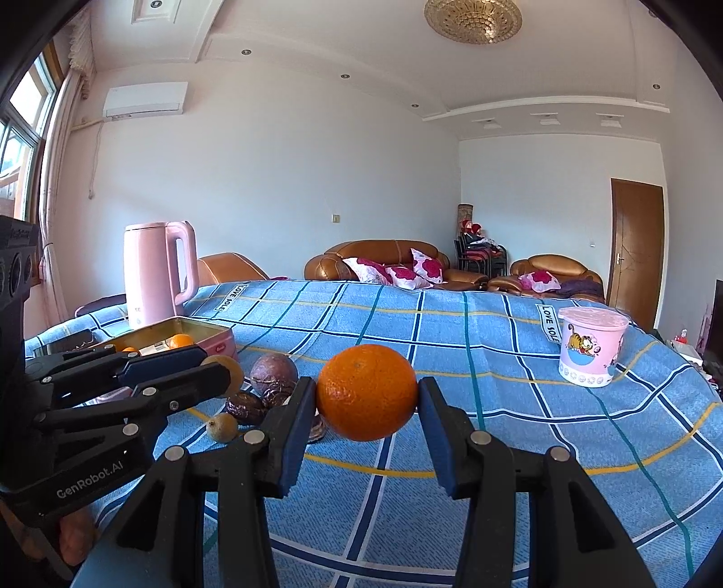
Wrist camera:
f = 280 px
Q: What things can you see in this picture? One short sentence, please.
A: I can see an orange held in a black gripper, other fruits, a pink kettle, a pink lidded cup, a tray, a blue plaid cloth, brown sofas with cushions, a door, a window, an air conditioner and a ceiling light.
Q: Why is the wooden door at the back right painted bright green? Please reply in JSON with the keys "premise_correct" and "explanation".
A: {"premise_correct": false, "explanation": "The door at the back right is brown, not bright green."}
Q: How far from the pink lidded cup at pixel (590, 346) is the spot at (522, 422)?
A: approximately 0.139 meters
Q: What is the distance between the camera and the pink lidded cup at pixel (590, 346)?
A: approximately 0.242 meters
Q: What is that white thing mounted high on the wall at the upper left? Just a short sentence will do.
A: It is a wall-mounted air conditioner.
